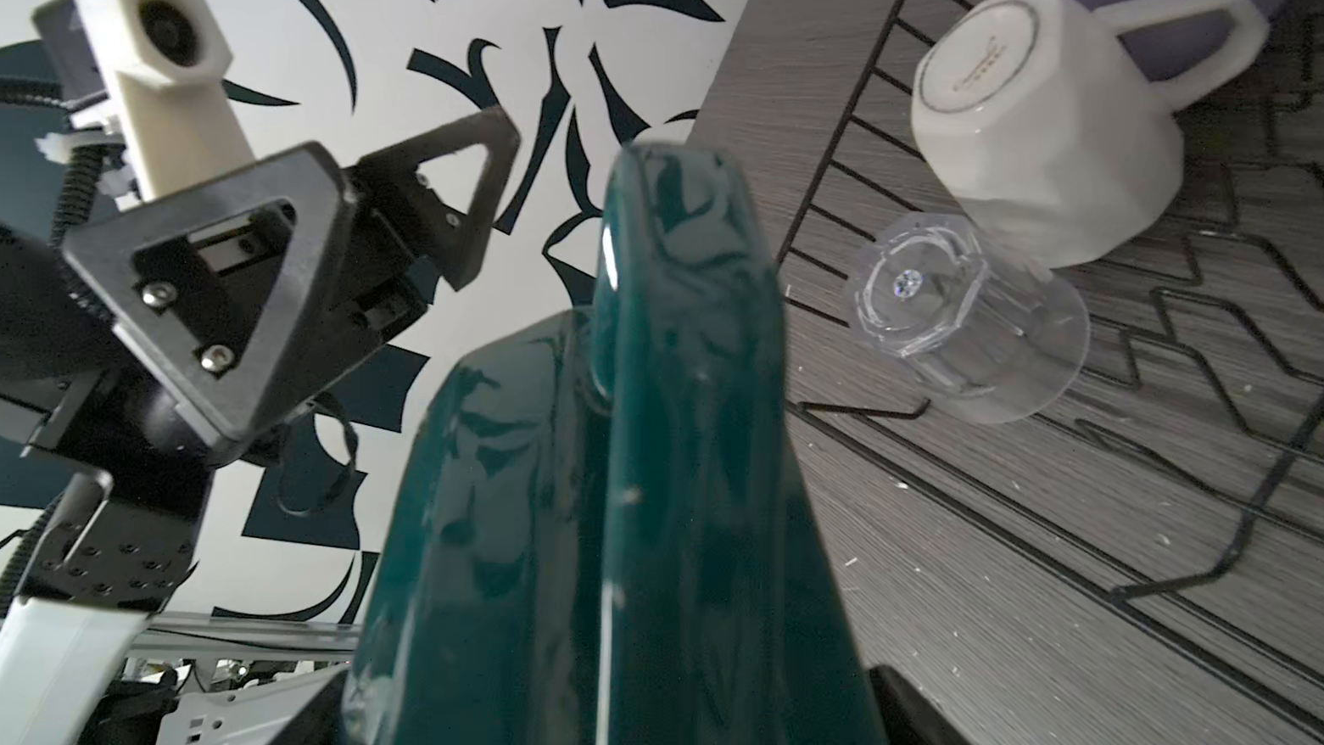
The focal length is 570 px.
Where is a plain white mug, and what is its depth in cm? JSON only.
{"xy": [1048, 137], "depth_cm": 22.2}
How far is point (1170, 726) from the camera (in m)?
0.238
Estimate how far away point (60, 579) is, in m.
0.265
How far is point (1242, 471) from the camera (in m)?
0.234
